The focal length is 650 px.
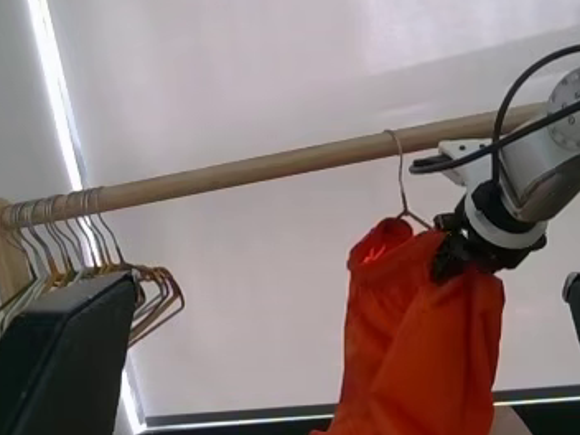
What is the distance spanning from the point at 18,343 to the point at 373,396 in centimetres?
56.3

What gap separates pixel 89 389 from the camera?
3.21 inches

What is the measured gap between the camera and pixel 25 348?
0.238 feet

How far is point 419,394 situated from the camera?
0.597 m

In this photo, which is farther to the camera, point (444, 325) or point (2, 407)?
point (444, 325)

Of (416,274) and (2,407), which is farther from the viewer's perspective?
(416,274)

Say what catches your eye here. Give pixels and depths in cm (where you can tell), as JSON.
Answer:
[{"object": "wooden rail", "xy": [243, 173], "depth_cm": 78.1}, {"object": "wire hanger", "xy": [402, 178]}, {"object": "shorts", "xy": [416, 411], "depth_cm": 59.3}]

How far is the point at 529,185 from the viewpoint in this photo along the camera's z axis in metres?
0.470

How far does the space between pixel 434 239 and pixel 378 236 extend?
102mm

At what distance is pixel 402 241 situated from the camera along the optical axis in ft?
2.282

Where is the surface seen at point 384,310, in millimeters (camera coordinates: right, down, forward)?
(102, 101, 699)

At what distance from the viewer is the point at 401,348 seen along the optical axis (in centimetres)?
61.2

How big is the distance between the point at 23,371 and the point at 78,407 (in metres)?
0.011

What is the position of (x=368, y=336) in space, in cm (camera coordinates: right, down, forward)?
(8.6, 13.2, 70.8)

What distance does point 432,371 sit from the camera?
603 mm

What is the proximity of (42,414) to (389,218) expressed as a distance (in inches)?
26.50

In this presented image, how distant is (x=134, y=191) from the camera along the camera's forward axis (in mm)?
781
